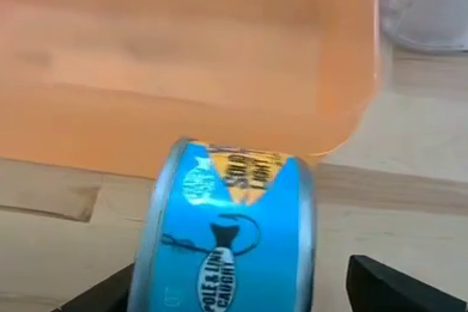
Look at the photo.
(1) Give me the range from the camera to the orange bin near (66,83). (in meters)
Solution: Close to 0.19m.
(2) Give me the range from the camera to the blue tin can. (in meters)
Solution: Close to 0.08m.
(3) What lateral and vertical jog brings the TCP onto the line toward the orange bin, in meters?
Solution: 0.09m to the left and 0.05m up, then it's aligned.
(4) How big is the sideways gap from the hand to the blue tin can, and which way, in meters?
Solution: My estimate is 0.01m to the left.
